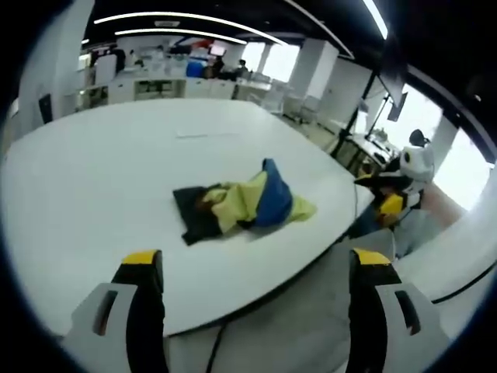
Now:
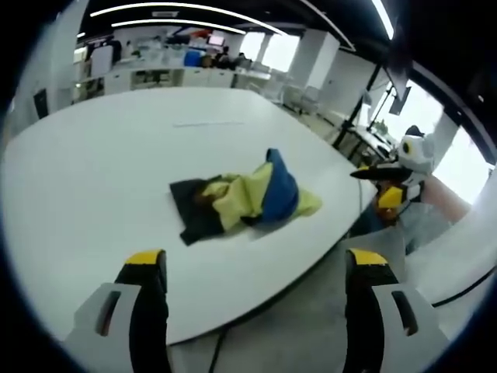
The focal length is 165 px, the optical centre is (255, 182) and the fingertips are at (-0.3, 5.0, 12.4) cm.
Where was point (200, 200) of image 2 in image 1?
[201, 205]
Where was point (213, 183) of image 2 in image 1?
[212, 190]
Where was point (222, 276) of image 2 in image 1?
[219, 273]
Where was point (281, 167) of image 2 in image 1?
[276, 176]
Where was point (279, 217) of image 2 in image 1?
[273, 221]
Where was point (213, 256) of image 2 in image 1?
[211, 256]
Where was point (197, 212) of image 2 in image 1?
[198, 216]
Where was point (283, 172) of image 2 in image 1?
[277, 181]
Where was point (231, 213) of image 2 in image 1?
[228, 217]
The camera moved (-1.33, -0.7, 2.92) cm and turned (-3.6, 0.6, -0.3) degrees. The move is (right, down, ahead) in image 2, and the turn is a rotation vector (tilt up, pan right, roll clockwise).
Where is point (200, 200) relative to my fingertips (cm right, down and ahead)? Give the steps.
Same point in image 1: (201, 205)
Lens distortion: small
Corrected for the turn = (201, 205) rotated by (3.6, -0.6, 0.3) degrees = (199, 194)
Shift in y = 194 − 200 = -6 px, too small to triangulate
Estimated depth ≈ 30.1 cm
Right of the camera ≈ -10.4 cm
Down from the camera ≈ 3.4 cm
From the fingertips = (right, down, depth) − fingertips = (-10.4, 3.4, 30.1) − (-0.3, 5.0, 12.4) = (-10.1, -1.6, 17.7) cm
Between the fingers? no
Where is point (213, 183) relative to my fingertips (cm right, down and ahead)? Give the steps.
Same point in image 1: (212, 190)
Lens distortion: small
Corrected for the turn = (212, 190) rotated by (3.6, -0.6, 0.3) degrees = (210, 179)
Shift in y = 179 − 183 = -4 px, too small to triangulate
Estimated depth ≈ 33.8 cm
Right of the camera ≈ -8.8 cm
Down from the camera ≈ 0.1 cm
From the fingertips = (right, down, depth) − fingertips = (-8.8, 0.1, 33.8) − (-0.3, 5.0, 12.4) = (-8.5, -4.9, 21.4) cm
Between the fingers? no
